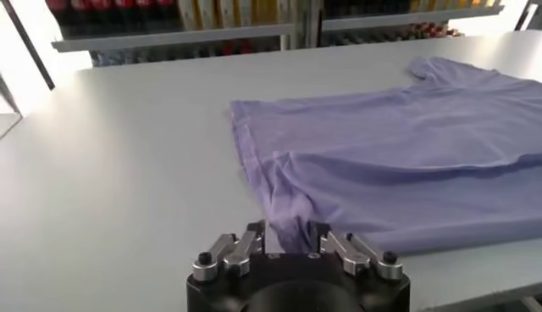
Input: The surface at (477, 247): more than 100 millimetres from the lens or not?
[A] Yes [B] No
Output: A
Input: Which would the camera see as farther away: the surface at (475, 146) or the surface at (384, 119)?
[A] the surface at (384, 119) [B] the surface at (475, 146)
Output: A
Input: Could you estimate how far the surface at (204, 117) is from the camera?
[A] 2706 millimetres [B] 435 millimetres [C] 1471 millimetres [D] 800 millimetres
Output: B
